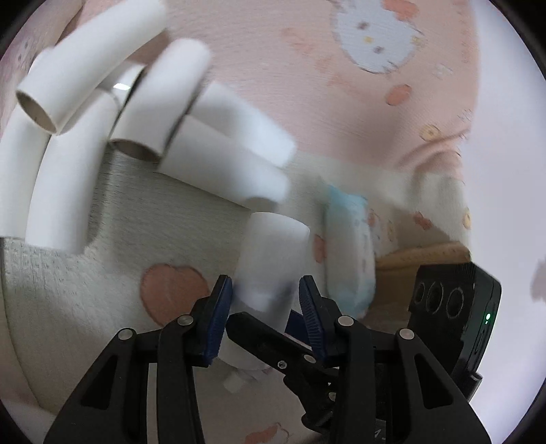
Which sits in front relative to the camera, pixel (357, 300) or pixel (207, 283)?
pixel (207, 283)
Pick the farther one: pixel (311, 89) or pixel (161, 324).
pixel (311, 89)
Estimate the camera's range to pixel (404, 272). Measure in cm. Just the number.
26.5
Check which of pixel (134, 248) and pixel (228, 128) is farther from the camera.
pixel (228, 128)
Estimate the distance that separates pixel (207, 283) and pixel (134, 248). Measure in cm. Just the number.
6.4
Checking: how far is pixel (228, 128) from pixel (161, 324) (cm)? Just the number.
16.0
